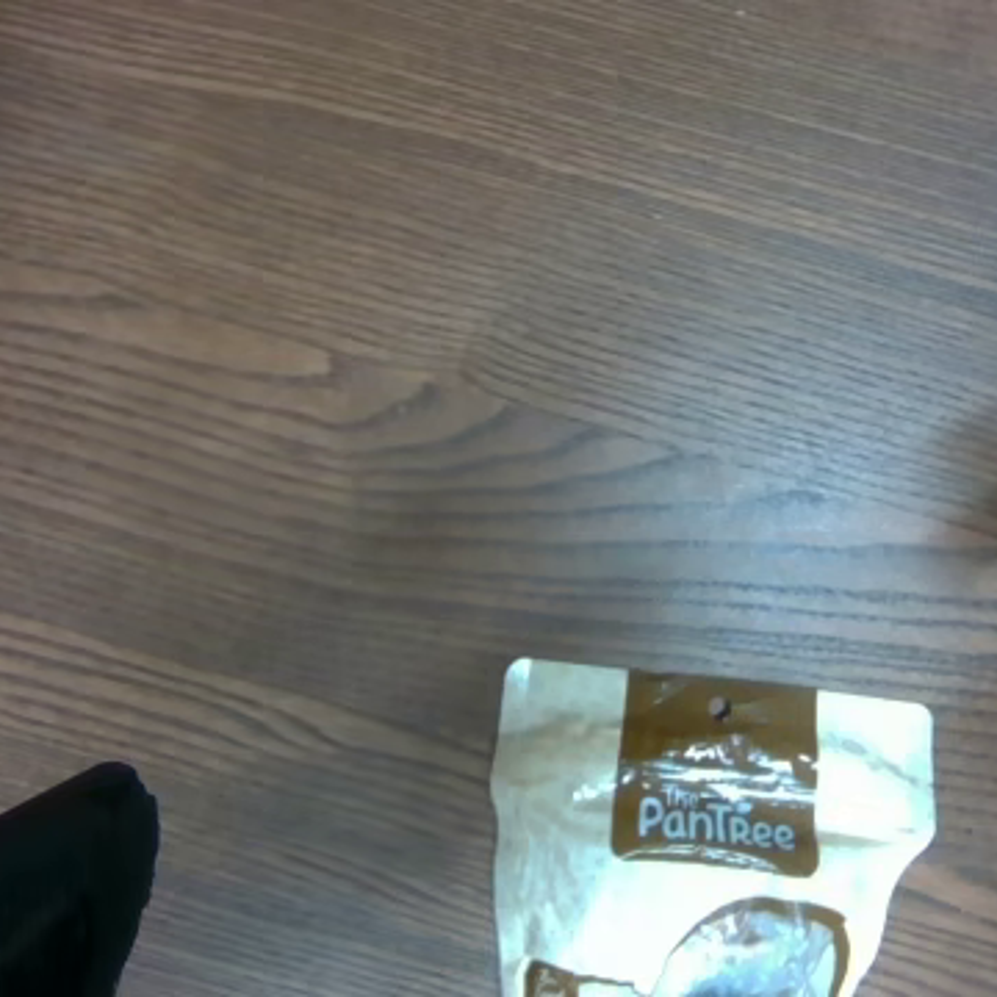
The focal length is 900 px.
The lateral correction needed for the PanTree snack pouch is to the right.
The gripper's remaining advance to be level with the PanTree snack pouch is 16.3 cm.
